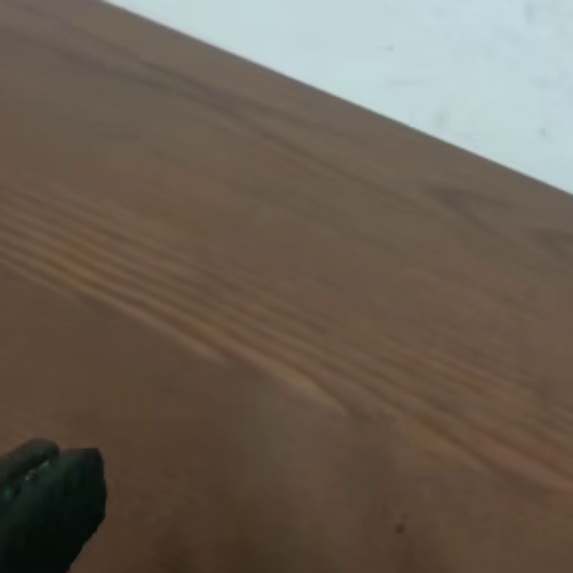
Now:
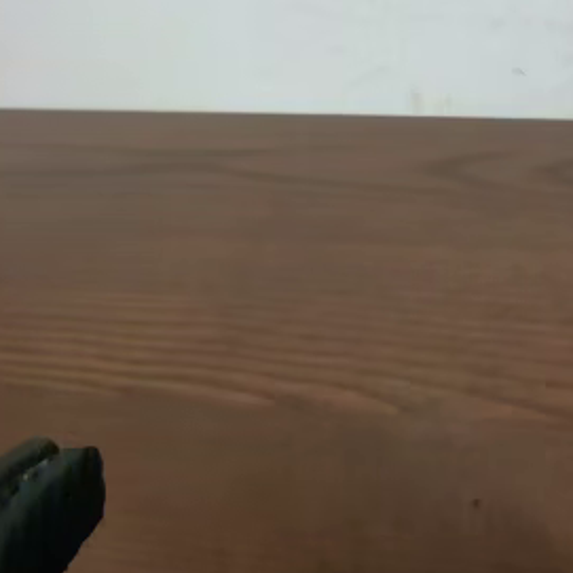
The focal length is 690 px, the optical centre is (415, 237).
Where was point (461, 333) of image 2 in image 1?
[426, 360]
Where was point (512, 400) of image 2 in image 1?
[458, 441]
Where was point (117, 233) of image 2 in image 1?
[119, 141]
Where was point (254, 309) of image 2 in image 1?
[235, 266]
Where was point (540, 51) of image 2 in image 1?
[571, 122]
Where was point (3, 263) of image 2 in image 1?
out of view
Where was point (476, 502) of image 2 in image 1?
[401, 528]
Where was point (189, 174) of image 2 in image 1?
[205, 109]
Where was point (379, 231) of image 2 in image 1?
[373, 234]
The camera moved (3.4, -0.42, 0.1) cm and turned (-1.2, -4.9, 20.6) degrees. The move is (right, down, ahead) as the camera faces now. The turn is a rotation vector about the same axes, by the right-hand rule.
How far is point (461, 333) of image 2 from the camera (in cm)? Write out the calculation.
Same point in image 1: (426, 360)
Lens distortion: small
With the camera's turn undone = (426, 360) rotated by (1.2, 4.9, -20.6) degrees = (524, 324)
Disparity in x = 524 − 461 = 63 px
Pixels from centre = 524 − 415 = 109 px
Depth = (focal length × move right − pixels from centre × move ahead) ÷ disparity = (690 × 3.4 − 109 × 0.1) ÷ 63 = (2346 − 10.9) ÷ 63 = 2335.1 ÷ 63 = 37.1 cm
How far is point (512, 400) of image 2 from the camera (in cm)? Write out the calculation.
Same point in image 1: (458, 441)
Lens distortion: small
With the camera's turn undone = (458, 441) rotated by (1.2, 4.9, -20.6) degrees = (583, 389)
Disparity in x = 583 − 512 = 71 px
Pixels from centre = 583 − 415 = 168 px
Depth = (focal length × move right − pixels from centre × move ahead) ÷ disparity = (690 × 3.4 − 168 × 0.1) ÷ 71 = (2346 − 16.8) ÷ 71 = 2329.2 ÷ 71 = 32.8 cm
